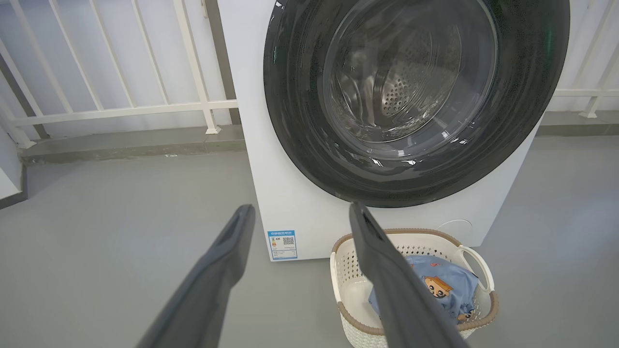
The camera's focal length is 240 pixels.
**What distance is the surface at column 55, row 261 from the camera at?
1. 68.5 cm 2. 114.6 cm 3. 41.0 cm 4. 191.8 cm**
1

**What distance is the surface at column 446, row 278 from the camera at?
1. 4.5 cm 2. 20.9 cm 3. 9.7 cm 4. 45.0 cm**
4

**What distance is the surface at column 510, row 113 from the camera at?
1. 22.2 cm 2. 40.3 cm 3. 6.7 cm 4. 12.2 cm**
2

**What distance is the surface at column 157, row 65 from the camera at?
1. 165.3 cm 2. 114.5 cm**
2

